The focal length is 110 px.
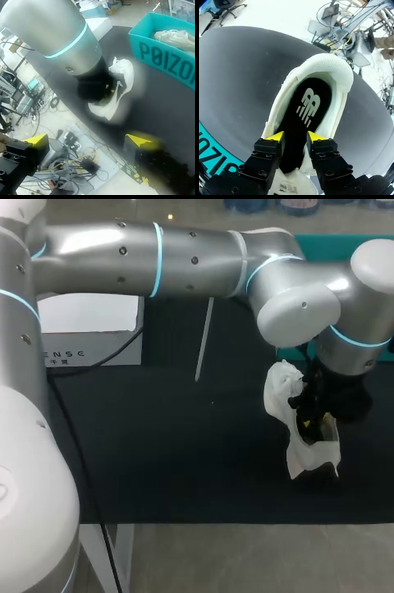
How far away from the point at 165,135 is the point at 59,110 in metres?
1.531

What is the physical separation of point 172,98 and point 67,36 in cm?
42.0

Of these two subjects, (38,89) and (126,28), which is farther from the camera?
(38,89)

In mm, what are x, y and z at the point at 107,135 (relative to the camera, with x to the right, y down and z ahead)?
(41, 149, 401)

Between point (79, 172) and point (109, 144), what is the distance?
87.0 centimetres

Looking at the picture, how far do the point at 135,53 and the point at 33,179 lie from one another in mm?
1162

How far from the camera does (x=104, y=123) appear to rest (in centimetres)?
42.7

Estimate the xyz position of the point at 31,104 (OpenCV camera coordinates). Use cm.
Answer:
(-133.9, 13.4, 185.0)

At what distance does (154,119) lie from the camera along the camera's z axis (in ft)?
1.158

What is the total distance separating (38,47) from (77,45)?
0.057 metres

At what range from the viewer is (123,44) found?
0.583 m

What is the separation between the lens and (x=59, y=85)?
0.646 metres

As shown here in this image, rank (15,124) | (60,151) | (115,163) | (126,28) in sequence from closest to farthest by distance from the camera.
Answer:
(126,28) → (115,163) → (60,151) → (15,124)

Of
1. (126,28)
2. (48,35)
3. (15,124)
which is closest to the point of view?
(48,35)

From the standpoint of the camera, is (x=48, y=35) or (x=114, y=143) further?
(x=114, y=143)

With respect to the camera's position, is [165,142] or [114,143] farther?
[114,143]

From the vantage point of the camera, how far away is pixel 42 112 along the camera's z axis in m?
1.733

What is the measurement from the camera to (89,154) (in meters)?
1.001

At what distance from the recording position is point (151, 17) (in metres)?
0.425

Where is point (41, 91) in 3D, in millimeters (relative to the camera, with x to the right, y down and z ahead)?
(-1131, -124, 1927)

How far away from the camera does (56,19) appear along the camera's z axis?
9.3cm

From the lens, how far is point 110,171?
0.870m

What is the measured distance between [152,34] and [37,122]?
6.755 ft
